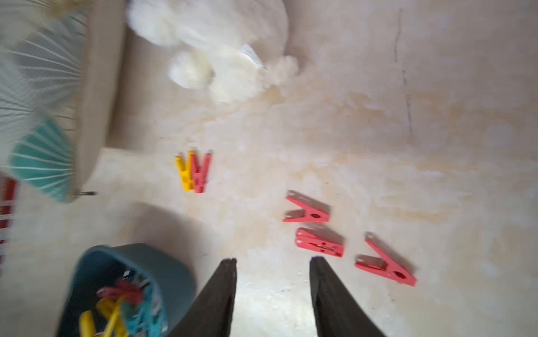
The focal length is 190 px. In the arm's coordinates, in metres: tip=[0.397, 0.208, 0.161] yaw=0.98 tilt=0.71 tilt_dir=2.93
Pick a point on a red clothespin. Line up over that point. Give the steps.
Red clothespin: pixel (309, 241)
Spot straight below the gripper: (309, 235)
Offset right in the picture ≈ 0.001 m
Offset up in the picture ≈ -0.004 m
Picture right, in the arm's axes = (cos(yaw), sin(yaw)) = (cos(0.98), sin(0.98)) = (0.557, 0.830)
Picture up, in the arm's axes = (-sin(yaw), cos(yaw)) = (-0.830, 0.557)
Move = offset right * picture right + offset up * picture up = 0.001 * (0.557, 0.830) + (-0.004) * (-0.830, 0.557) = (0.004, -0.001) m
New position = tip + move = (0.397, 0.208) + (0.004, -0.001) = (0.401, 0.207) m
Length of the move = sqrt(0.004^2 + (-0.001)^2) = 0.004 m
Lined up already (within 0.02 m)? 0.004 < 0.02, so yes
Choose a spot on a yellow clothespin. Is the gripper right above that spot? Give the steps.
Yellow clothespin: pixel (183, 169)
Spot straight below the gripper: (309, 235)
Offset right in the picture ≈ -0.187 m
Offset up in the picture ≈ 0.081 m
Picture right, in the arm's axes = (cos(yaw), sin(yaw)) = (cos(0.98), sin(0.98)) = (0.557, 0.830)
Picture up, in the arm's axes = (-sin(yaw), cos(yaw)) = (-0.830, 0.557)
Move = offset right * picture right + offset up * picture up = -0.187 * (0.557, 0.830) + 0.081 * (-0.830, 0.557) = (-0.171, -0.110) m
New position = tip + move = (0.397, 0.208) + (-0.171, -0.110) = (0.226, 0.098) m
Length of the move = sqrt((-0.171)^2 + (-0.110)^2) = 0.203 m
Lined up (within 0.02 m)? 0.203 >= 0.02, so no
